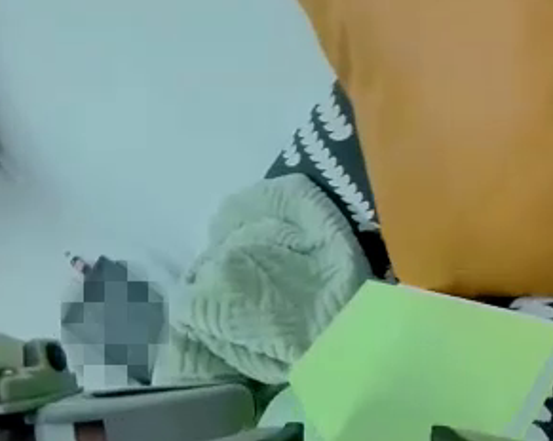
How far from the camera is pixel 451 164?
6.35 inches

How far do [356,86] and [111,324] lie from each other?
4.498 ft

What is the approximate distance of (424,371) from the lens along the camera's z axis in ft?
0.53

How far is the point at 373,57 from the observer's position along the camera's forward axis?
193 mm

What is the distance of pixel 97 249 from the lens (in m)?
2.03

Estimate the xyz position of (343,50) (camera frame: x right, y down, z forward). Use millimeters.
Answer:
(48, -146, 234)

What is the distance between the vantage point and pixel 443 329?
17.5 cm

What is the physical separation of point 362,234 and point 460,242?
1.039ft

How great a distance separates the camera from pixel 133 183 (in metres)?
1.21

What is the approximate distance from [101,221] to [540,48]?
2039mm

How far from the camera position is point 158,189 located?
3.665ft

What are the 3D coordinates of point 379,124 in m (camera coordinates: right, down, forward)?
(0.075, -0.077, 0.215)

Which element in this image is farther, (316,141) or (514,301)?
(316,141)

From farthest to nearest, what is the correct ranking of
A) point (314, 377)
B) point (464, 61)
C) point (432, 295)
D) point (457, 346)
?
point (314, 377), point (432, 295), point (457, 346), point (464, 61)

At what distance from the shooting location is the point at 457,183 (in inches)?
6.39

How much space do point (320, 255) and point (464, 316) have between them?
273 millimetres

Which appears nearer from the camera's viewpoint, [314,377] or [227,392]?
[227,392]

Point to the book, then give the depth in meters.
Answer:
[417, 379], 0.161 meters
